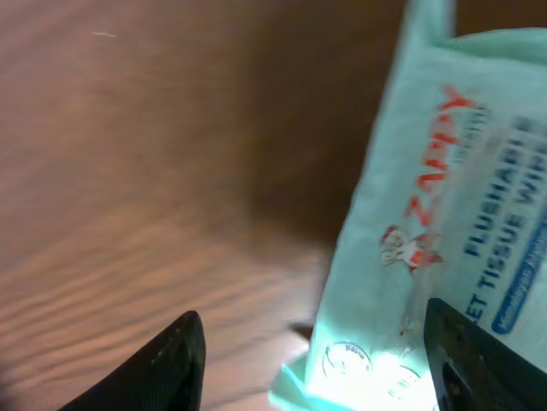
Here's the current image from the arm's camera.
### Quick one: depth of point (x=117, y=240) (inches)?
6 inches

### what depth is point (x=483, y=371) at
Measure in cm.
6 centimetres

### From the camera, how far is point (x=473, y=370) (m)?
0.06 metres

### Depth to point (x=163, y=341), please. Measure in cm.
8 centimetres

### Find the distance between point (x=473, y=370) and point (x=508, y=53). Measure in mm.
80 millimetres

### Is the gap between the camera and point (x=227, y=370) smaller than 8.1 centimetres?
no

